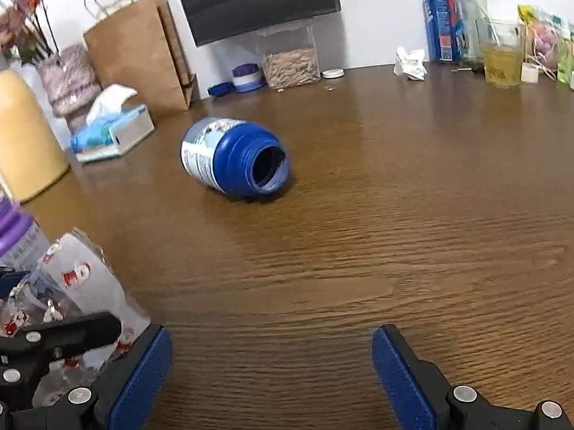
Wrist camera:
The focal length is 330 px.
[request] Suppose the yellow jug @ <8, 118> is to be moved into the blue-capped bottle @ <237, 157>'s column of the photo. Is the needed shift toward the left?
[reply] no
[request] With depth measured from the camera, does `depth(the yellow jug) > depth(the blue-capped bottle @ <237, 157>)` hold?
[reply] yes
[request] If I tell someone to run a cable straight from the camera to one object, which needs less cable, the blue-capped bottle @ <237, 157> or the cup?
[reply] the blue-capped bottle
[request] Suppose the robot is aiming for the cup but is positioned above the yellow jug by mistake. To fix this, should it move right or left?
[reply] right
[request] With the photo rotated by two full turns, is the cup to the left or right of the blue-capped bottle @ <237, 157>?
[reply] right
